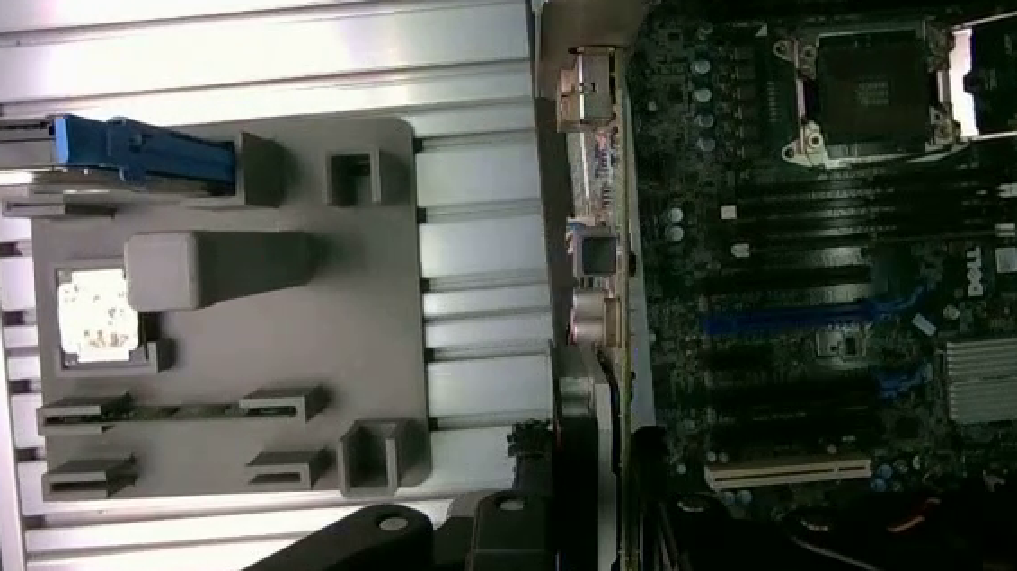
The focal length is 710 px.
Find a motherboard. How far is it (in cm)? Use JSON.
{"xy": [888, 291], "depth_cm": 37.9}
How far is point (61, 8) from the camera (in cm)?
40.2
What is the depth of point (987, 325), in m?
0.380
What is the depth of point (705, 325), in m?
0.379
